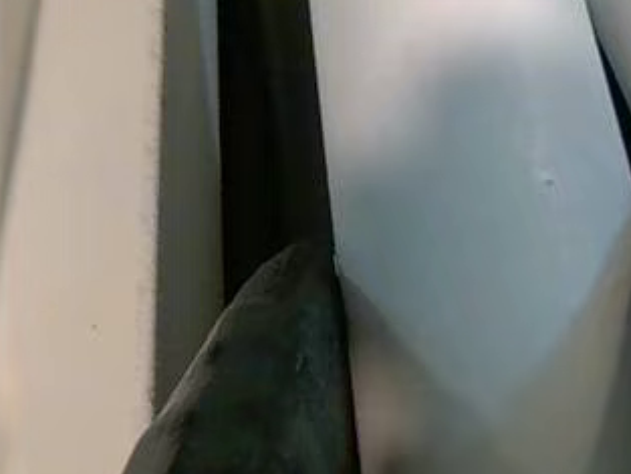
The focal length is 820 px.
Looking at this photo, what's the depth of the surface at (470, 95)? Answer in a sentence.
From the viewpoint of this photo, the surface at (470, 95) is 90 millimetres away.
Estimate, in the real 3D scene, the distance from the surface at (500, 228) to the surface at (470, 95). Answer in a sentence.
The actual distance between the surface at (500, 228) and the surface at (470, 95) is close to 17 millimetres.
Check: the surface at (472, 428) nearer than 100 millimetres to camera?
yes
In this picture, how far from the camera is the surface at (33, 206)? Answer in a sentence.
The distance between the lens and the surface at (33, 206) is 132 millimetres.
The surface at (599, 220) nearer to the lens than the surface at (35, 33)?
yes
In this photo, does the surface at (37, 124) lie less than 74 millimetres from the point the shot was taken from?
no
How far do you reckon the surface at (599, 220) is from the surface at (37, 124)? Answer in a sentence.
The surface at (37, 124) lies at a distance from the surface at (599, 220) of about 95 millimetres.
